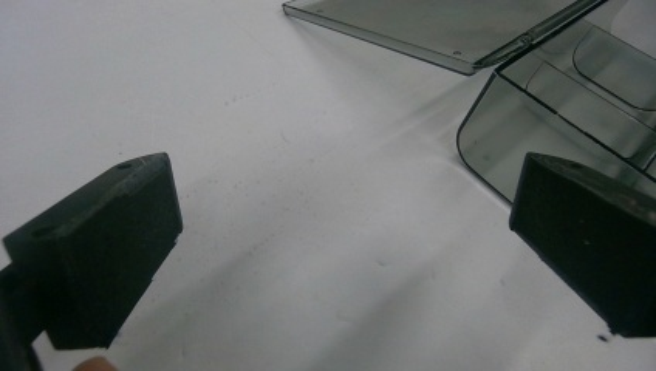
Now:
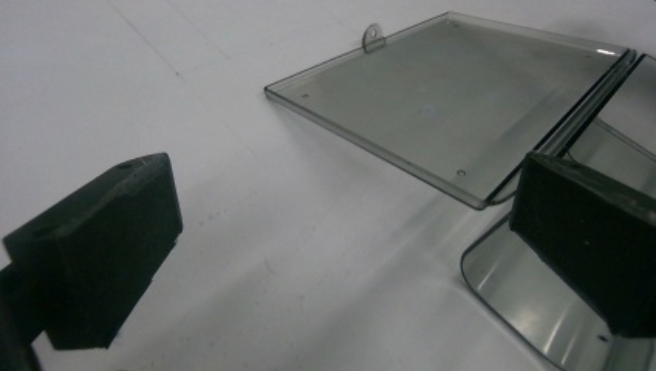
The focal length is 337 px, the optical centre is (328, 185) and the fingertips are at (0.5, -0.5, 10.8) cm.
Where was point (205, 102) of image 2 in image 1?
[229, 16]
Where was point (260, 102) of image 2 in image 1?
[279, 19]
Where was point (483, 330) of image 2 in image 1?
[476, 196]
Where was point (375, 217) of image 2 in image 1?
[381, 108]
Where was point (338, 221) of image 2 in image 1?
[346, 109]
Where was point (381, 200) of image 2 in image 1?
[388, 97]
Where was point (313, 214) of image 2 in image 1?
[324, 102]
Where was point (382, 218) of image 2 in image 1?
[388, 109]
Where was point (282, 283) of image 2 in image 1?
[294, 150]
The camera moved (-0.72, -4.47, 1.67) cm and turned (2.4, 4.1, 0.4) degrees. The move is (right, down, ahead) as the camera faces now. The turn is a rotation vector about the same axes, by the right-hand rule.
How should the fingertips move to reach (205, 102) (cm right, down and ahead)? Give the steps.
In image 1: (229, 16)
Lens distortion: small
Corrected for the turn = (229, 16) rotated by (-2.4, -4.1, -0.4) degrees = (203, 30)
Parallax in y = 30 − 102 = -72 px
Pixels from centre = 30 − 185 = -155 px
Depth = (focal length × move down − pixels from centre × move ahead) ÷ parallax = (337 × (-4.47) − (-155) × 1.67) ÷ (-72) = (-1506.39 − (-258.85)) ÷ (-72) = -1247.54 ÷ (-72) = 17.3 cm
Right of the camera = (x − centre x) × depth ÷ focal length = (205 − 328) × 17.3 ÷ 337 = -6.3 cm
Down from the camera = (y − centre y) × depth ÷ focal length = (102 − 185) × 17.3 ÷ 337 = -4.3 cm
Offset = (right, down, depth) − fingertips = (-6.3, -4.3, 17.3) − (0.5, -0.5, 10.8) = (-6.8, -3.8, 6.5) cm
Between the fingers? no
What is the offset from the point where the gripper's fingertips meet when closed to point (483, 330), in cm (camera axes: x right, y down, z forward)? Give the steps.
In image 1: (476, 196)
Lens distortion: small
Corrected for the turn = (476, 196) rotated by (-2.4, -4.1, -0.4) degrees = (448, 209)
Parallax in y = 209 − 330 = -121 px
Pixels from centre = 209 − 185 = 24 px
Depth = (focal length × move down − pixels from centre × move ahead) ÷ parallax = (337 × (-4.47) − 24 × 1.67) ÷ (-121) = (-1506.39 − 40.08) ÷ (-121) = -1546.47 ÷ (-121) = 12.8 cm
Right of the camera = (x − centre x) × depth ÷ focal length = (483 − 328) × 12.8 ÷ 337 = 5.9 cm
Down from the camera = (y − centre y) × depth ÷ focal length = (330 − 185) × 12.8 ÷ 337 = 5.5 cm
Offset = (right, down, depth) − fingertips = (5.9, 5.5, 12.8) − (0.5, -0.5, 10.8) = (5.4, 6.0, 2.0) cm
Between the fingers? no
